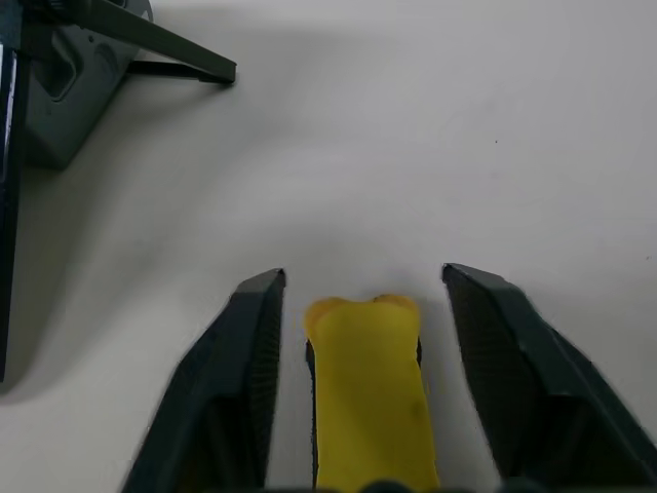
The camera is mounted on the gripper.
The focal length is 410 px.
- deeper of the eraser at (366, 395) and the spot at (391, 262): spot at (391, 262)
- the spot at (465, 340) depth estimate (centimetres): 10
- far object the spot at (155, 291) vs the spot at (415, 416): spot at (155, 291)
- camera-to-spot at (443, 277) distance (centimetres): 12
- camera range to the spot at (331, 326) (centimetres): 11
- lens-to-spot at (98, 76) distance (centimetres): 19
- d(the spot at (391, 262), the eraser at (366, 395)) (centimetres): 6
